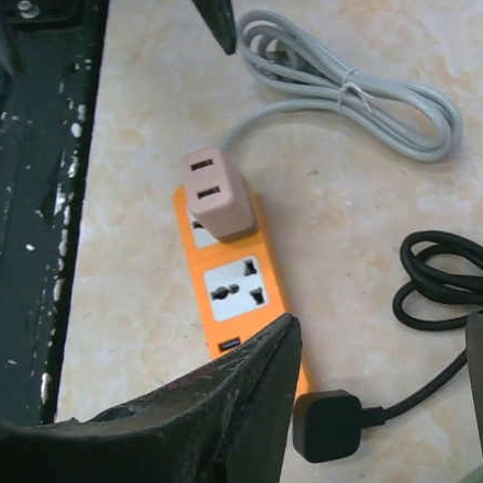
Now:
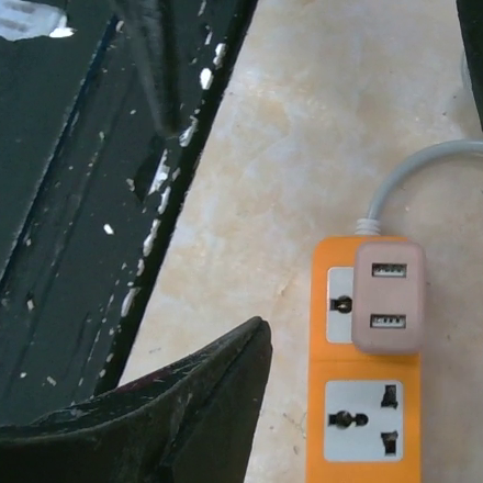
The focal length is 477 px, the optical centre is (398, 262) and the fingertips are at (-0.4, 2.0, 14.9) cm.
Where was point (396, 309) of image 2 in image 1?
[212, 184]
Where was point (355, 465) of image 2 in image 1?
[237, 318]
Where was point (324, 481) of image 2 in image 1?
[219, 335]
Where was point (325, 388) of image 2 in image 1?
[203, 277]
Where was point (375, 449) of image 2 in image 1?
[249, 303]
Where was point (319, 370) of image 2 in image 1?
[197, 267]
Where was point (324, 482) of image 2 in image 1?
[219, 336]
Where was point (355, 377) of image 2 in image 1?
[221, 263]
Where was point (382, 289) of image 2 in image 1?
[200, 176]
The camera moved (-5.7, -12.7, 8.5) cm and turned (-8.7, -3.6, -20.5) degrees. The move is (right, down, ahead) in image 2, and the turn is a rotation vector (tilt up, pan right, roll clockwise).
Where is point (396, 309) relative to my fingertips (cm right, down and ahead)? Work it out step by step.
Match in image 1: (212, 184)
Lens distortion: small
With the camera's turn undone = (212, 184) rotated by (8.7, 3.6, 20.5) degrees = (290, 53)
Shift in y = 53 - 309 = -256 px
Pixels from centre = 53 - 262 = -209 px
Depth = (focal length * move down - pixels from centre * move ahead) / shift = (477 * (-12.7) - (-209) * 8.5) / (-256) = (-6057.9 - (-1776.5)) / (-256) = -4281.4 / (-256) = 16.7 cm
Right of the camera = (x - centre x) * depth / focal length = (396 - 398) * 16.7 / 477 = -0.1 cm
Down from the camera = (y - centre y) * depth / focal length = (309 - 262) * 16.7 / 477 = 1.6 cm
From the fingertips = (right, down, depth) - fingertips = (-0.1, 1.6, 16.7) - (-0.4, 2.0, 14.9) = (0.3, -0.4, 1.8) cm
If I closed now, would that point be between the fingertips? maybe
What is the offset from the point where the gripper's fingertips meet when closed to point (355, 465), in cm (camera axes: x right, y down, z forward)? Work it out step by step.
Match in image 1: (237, 318)
Lens distortion: small
With the camera's turn undone = (237, 318) rotated by (8.7, 3.6, 20.5) degrees = (272, 193)
Shift in y = 193 - 465 = -272 px
Pixels from centre = 193 - 262 = -69 px
Depth = (focal length * move down - pixels from centre * move ahead) / shift = (477 * (-12.7) - (-69) * 8.5) / (-272) = (-6057.9 - (-586.5)) / (-272) = -5471.4 / (-272) = 20.1 cm
Right of the camera = (x - centre x) * depth / focal length = (355 - 398) * 20.1 / 477 = -1.8 cm
Down from the camera = (y - centre y) * depth / focal length = (465 - 262) * 20.1 / 477 = 8.6 cm
From the fingertips = (right, down, depth) - fingertips = (-1.8, 8.6, 20.1) - (-0.4, 2.0, 14.9) = (-1.4, 6.6, 5.2) cm
If I closed now, would that point be between the fingertips? no
